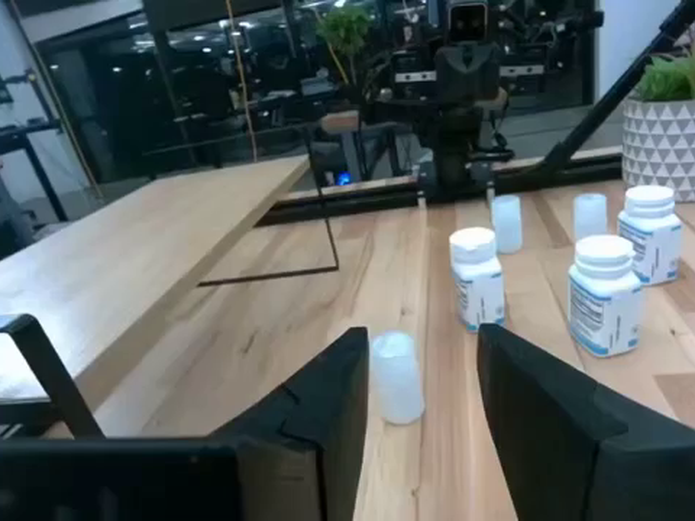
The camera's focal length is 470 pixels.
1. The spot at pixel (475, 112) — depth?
about 67.7 centimetres
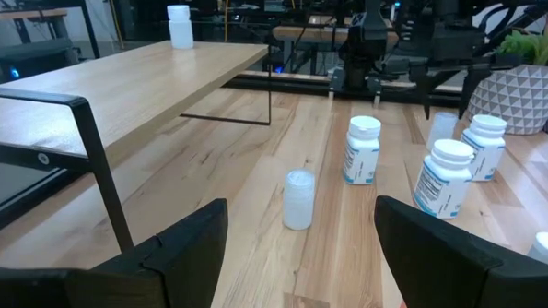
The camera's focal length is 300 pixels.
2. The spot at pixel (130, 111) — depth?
about 23.5 centimetres
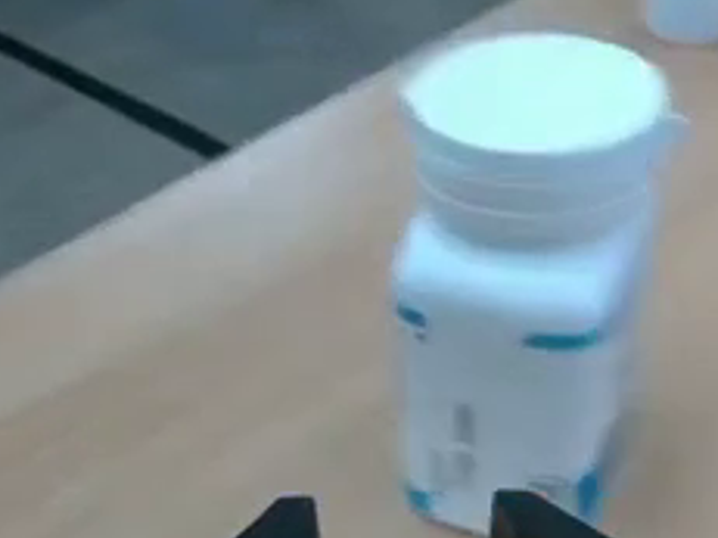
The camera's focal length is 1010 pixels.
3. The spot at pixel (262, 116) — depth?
about 243.7 centimetres
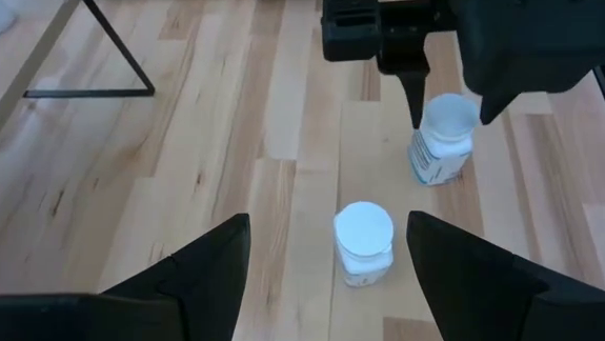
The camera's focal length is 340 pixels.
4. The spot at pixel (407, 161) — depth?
about 35.2 centimetres
